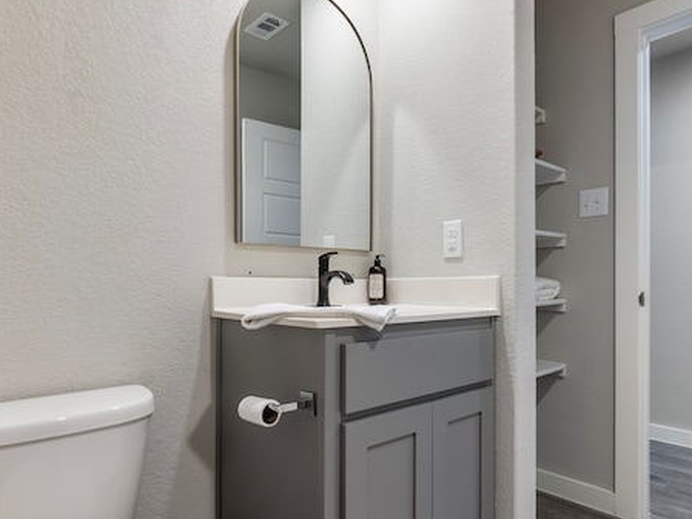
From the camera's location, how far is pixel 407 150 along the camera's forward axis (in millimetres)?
1718

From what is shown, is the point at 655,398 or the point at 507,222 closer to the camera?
the point at 507,222

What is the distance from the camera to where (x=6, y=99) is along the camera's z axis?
3.77 feet

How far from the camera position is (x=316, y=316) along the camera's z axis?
1095mm

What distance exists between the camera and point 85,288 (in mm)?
1221

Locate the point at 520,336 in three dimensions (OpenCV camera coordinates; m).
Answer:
(0.53, 0.23, 1.39)

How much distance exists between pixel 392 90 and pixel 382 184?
35 centimetres

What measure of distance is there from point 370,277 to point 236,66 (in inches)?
31.1

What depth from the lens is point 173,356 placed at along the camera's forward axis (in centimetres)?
134

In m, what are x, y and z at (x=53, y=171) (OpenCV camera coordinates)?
(-0.68, -0.20, 1.19)

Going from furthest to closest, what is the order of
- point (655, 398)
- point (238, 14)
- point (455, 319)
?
point (655, 398)
point (238, 14)
point (455, 319)

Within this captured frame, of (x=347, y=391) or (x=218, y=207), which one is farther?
(x=218, y=207)

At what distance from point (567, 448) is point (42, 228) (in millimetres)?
2164

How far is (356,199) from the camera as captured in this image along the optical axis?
177 centimetres

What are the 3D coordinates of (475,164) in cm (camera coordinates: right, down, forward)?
(41, -30, 149)

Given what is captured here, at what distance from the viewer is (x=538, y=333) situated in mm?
2254

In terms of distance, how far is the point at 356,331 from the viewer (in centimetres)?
106

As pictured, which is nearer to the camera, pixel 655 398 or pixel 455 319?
pixel 455 319

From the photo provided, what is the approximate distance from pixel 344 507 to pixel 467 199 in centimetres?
97

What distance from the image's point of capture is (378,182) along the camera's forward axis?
1.82 m

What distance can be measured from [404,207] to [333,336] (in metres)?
0.82

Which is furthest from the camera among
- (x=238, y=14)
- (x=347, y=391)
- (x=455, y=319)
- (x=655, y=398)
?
(x=655, y=398)

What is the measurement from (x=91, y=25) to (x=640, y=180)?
1.93m
